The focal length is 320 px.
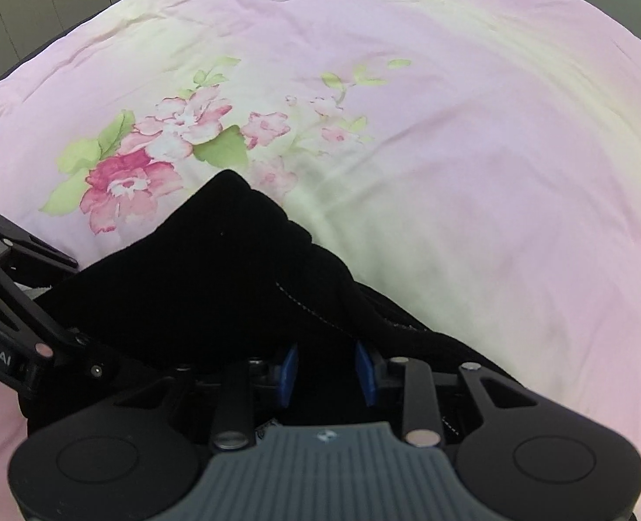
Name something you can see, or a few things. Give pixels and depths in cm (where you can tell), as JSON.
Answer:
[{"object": "bedspread", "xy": [463, 148], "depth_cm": 22.5}, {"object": "pants", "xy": [209, 279]}]

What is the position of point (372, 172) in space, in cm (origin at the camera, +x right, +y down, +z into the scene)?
(3.4, -5.8, 21.1)

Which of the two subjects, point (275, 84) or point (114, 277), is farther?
point (275, 84)

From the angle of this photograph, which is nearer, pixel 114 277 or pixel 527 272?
pixel 114 277

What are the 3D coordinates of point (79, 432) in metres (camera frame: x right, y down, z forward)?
(-0.052, 0.036, 0.049)

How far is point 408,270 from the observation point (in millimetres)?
182

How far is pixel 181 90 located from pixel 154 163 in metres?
0.088

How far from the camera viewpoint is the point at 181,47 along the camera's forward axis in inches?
10.90

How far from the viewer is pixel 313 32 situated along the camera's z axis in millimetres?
290

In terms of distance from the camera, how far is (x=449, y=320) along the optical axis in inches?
6.66

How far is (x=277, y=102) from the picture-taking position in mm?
239

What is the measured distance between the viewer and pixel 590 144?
0.242m

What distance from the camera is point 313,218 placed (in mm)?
197

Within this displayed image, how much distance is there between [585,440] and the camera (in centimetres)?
4.4

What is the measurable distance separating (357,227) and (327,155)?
0.059 m

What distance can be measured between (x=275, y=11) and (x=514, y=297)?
39.5 centimetres

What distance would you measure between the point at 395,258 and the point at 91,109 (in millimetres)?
305

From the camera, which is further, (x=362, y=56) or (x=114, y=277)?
(x=362, y=56)
